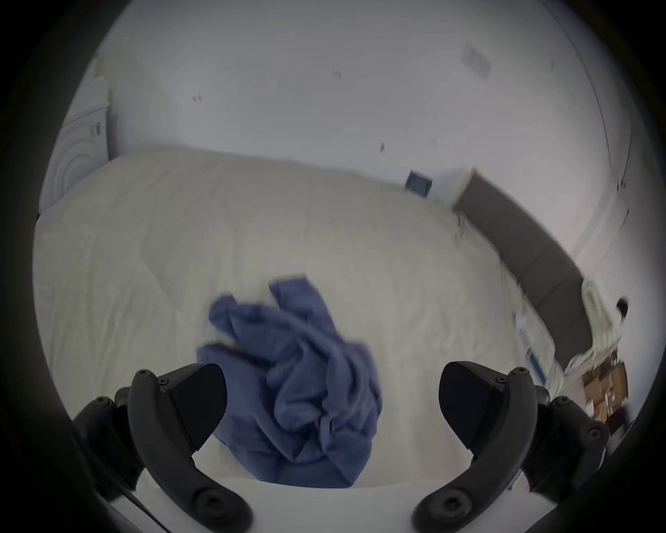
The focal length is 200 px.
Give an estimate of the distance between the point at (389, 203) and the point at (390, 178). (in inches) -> My estimate is 13.4 inches.
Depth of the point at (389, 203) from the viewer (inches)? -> Maybe 30.9 inches.
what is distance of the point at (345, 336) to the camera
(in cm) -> Depth: 30.6 centimeters.
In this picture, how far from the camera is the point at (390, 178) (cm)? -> About 101.6 centimeters.
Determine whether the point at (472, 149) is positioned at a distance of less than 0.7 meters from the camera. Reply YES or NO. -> NO
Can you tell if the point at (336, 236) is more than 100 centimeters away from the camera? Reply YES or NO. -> NO
